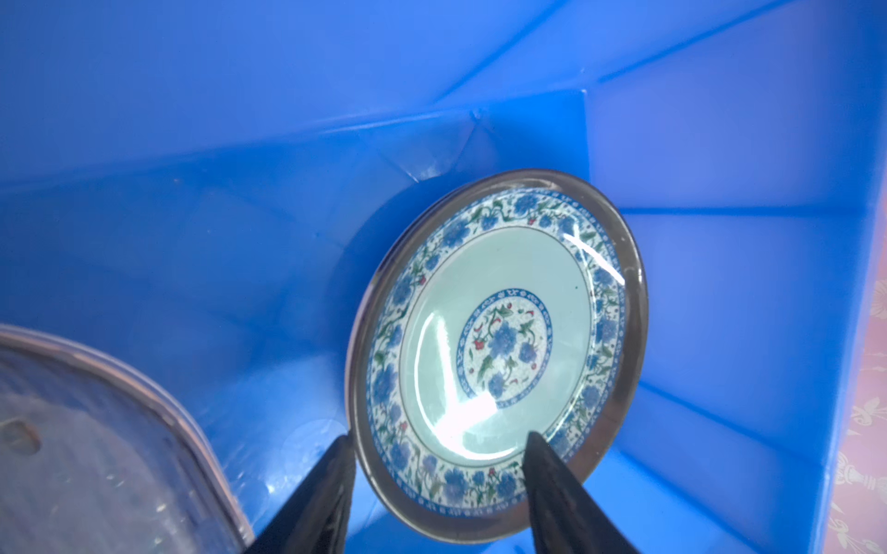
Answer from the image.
Prompt: Tell me how far into the scene the patterned plate at (500, 335) sits, measured from the camera. (in inches)
Response: Close to 5.6 inches.

Prompt: How much should the hand move in the plane normal to the approach direction to point right at the blue bin at (229, 145)? (in inches)
Response: You'd go 2.5 inches left and 3.1 inches up.

Prompt: Give the along-axis distance from the fingertip plane to the blue bin at (229, 145). (in inches)
Response: 1.5 inches ahead.

Prompt: Looking at the gripper, is the patterned plate at (500, 335) off to its left or its right?
Response: The patterned plate at (500, 335)? right.

